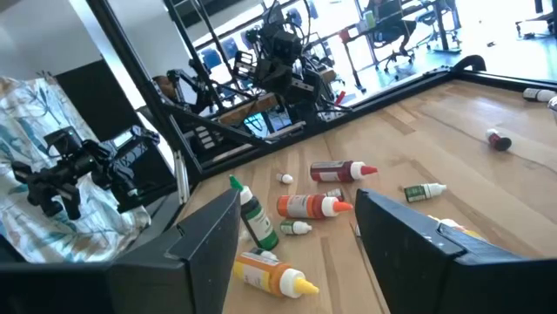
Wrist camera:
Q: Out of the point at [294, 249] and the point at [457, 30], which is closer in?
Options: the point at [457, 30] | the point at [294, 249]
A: the point at [294, 249]
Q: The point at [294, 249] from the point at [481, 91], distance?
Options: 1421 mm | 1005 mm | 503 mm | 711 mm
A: 503 mm
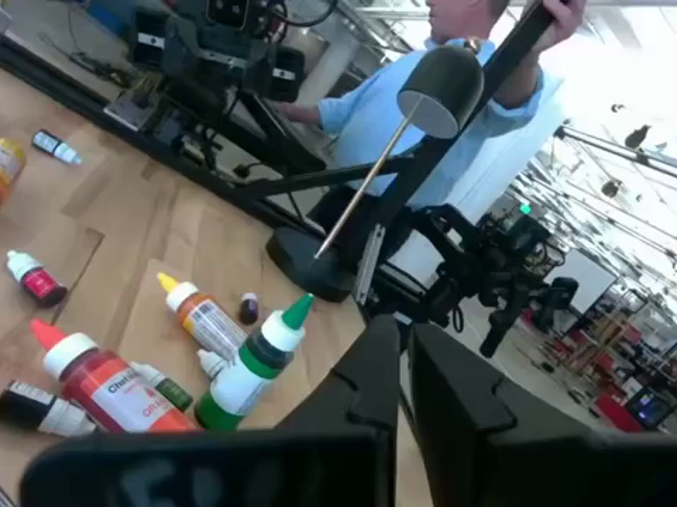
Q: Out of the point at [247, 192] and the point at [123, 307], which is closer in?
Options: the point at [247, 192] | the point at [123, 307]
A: the point at [123, 307]
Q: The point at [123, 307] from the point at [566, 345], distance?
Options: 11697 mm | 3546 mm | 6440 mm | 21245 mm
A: 3546 mm
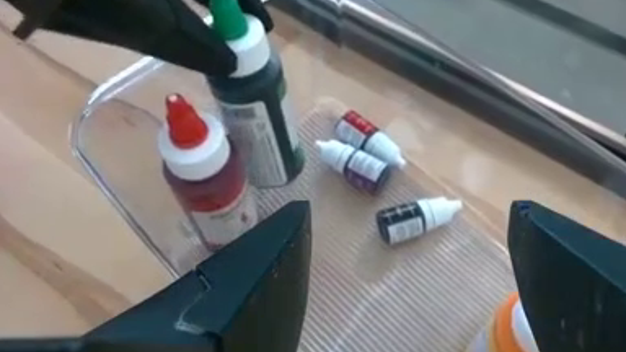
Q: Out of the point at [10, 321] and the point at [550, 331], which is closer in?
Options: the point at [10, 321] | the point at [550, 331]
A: the point at [550, 331]
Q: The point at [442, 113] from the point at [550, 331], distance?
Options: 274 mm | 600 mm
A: 274 mm
